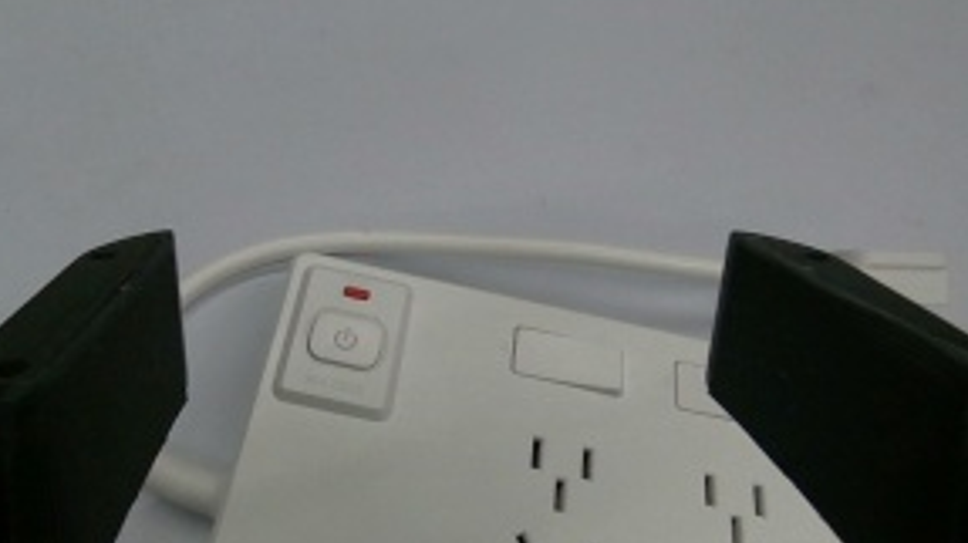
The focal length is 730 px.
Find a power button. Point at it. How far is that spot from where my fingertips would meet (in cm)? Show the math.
Where the fingertips would meet: pixel (464, 318), depth ~ 11.4 cm
Power button: pixel (345, 342), depth ~ 18.5 cm
Forward = object depth - fingertip depth = 18.5 - 11.4 = 7.1 cm
Right of the fingertips ~ -2.4 cm
Down from the fingertips ~ 1.1 cm
Straight-line distance = sqrt(forward**2 + right**2 + down**2) = sqrt(7.1**2 + (-2.4)**2 + 1.1**2) = 7.6 cm
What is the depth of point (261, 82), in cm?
25.9
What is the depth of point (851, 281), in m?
0.085
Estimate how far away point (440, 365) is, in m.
0.187
